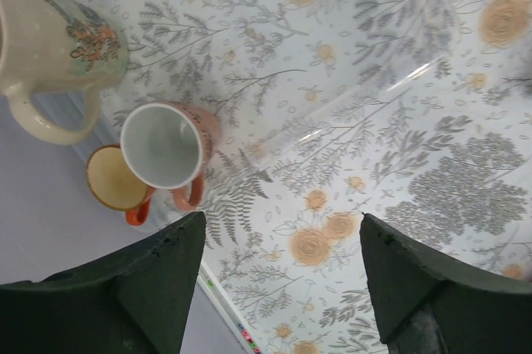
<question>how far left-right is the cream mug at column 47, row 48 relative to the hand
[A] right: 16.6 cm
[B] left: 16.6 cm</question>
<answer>B</answer>
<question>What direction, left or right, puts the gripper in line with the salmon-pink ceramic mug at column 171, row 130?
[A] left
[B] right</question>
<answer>A</answer>
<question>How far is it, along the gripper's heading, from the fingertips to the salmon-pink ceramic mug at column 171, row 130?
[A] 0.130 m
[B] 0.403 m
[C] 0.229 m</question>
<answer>A</answer>
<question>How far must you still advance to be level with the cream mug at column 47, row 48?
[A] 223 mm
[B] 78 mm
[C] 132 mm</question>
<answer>C</answer>
